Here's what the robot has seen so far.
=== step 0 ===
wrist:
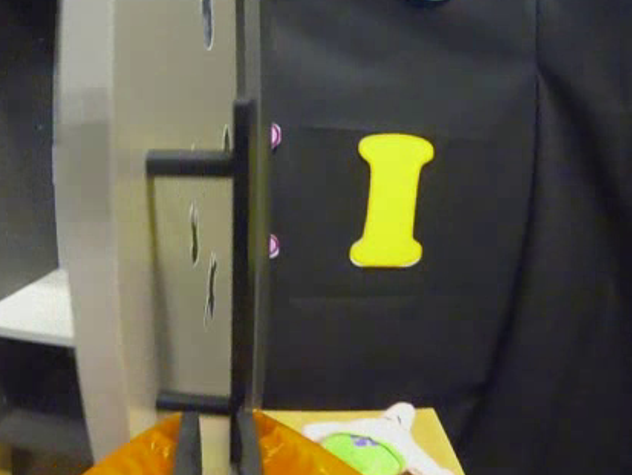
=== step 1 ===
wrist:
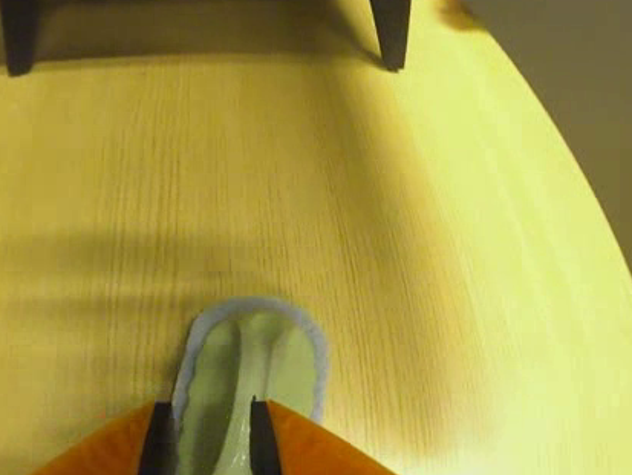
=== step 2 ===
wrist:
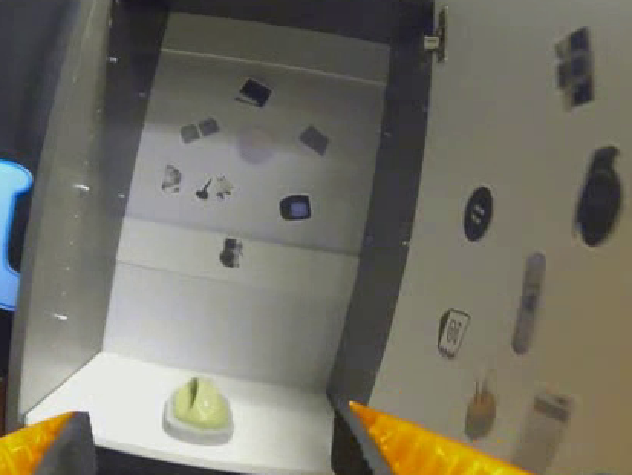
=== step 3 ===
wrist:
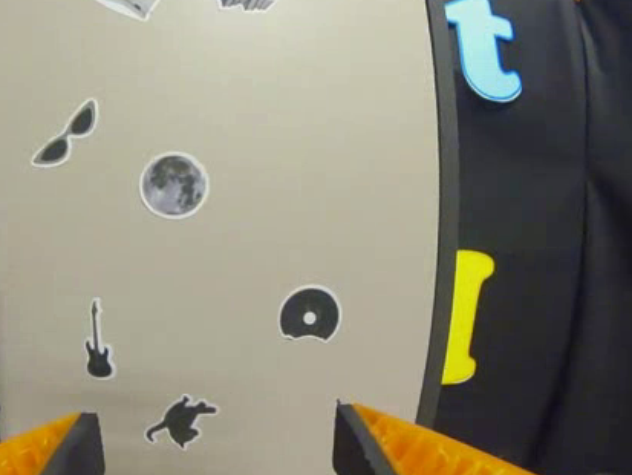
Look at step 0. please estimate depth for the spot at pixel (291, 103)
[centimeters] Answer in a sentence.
It's about 71.2 centimeters away.

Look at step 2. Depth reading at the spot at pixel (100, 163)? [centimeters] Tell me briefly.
Depth: 52.3 centimeters.

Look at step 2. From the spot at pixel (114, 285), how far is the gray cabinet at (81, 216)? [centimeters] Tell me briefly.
About 20.8 centimeters apart.

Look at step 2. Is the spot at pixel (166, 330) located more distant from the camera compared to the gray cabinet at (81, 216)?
Yes.

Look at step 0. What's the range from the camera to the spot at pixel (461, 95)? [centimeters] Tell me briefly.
Approximately 76.0 centimeters.

